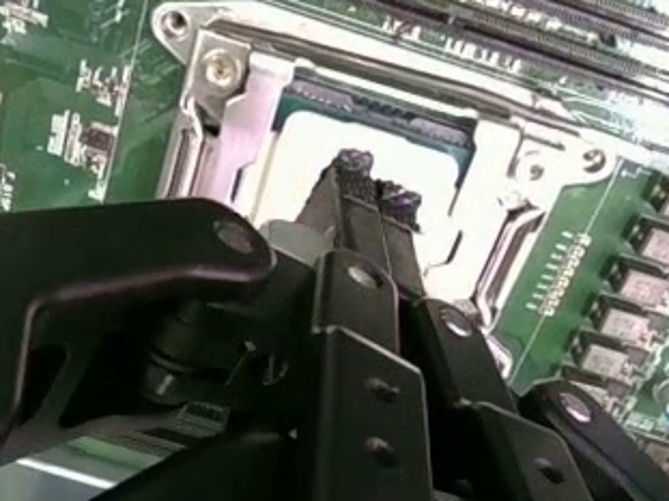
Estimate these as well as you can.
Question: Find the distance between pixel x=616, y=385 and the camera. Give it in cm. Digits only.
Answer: 21.2

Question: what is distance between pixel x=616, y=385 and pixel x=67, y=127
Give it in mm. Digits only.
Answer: 144

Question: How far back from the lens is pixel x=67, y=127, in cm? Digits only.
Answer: 18.9

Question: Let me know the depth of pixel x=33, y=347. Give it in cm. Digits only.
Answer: 8.3

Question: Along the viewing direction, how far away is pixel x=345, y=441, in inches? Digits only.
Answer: 3.2

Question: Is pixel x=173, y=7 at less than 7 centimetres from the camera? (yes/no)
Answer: No.

